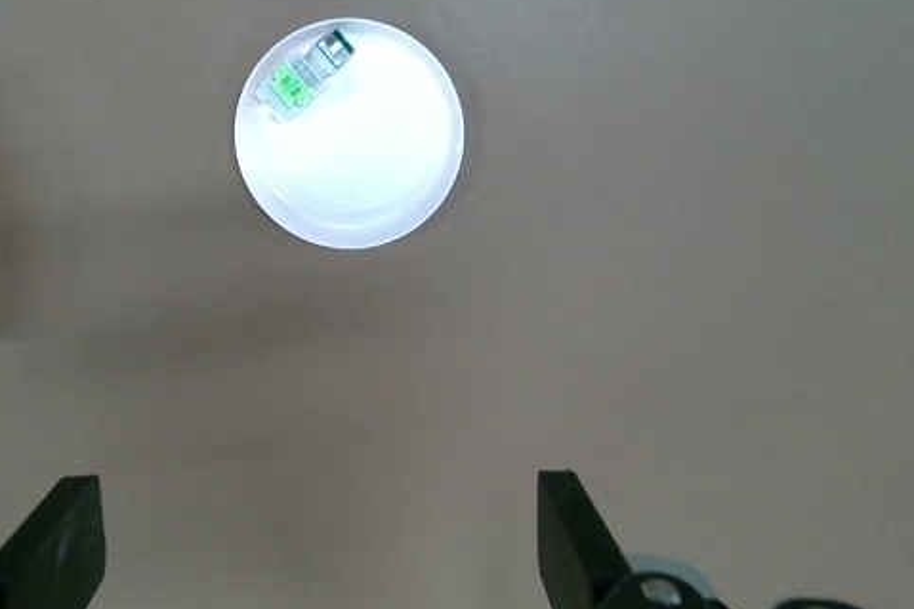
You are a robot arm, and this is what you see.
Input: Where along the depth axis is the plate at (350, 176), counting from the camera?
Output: 61.5 centimetres
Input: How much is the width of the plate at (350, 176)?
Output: 18.4 centimetres
